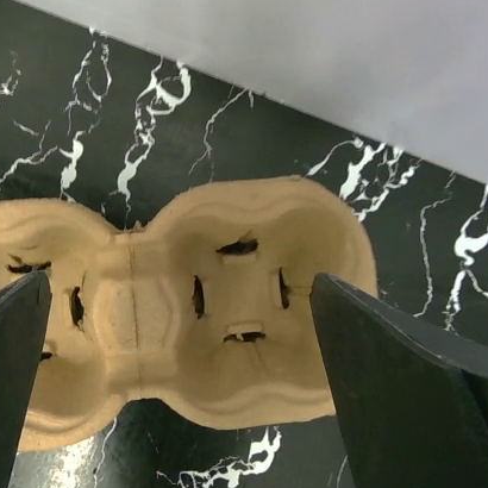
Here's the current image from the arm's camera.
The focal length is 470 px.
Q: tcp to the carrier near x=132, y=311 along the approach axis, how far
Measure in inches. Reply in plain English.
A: Projected onto the approach axis, the distance from the fingertips to the carrier near x=132, y=311 comes to 0.7 inches.
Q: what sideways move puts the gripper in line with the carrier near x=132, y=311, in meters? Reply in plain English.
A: For the fingers to line up with the carrier near x=132, y=311, the hand should shift 0.020 meters left.
